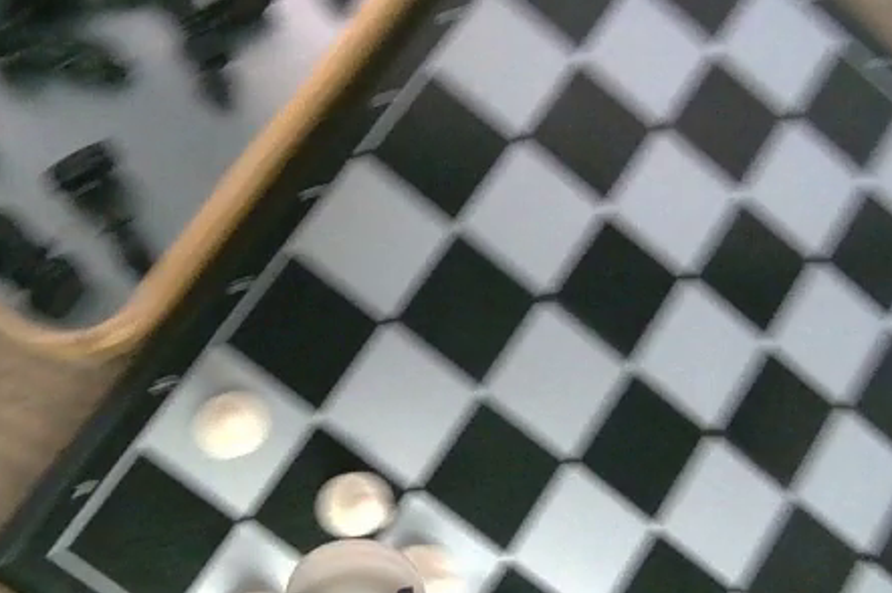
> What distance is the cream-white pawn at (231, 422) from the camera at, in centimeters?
19.6 cm
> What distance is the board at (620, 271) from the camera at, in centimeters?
22.4 cm
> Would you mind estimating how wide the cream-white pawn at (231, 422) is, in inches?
0.8 in
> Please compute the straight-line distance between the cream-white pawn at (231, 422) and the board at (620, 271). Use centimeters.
11.7 cm
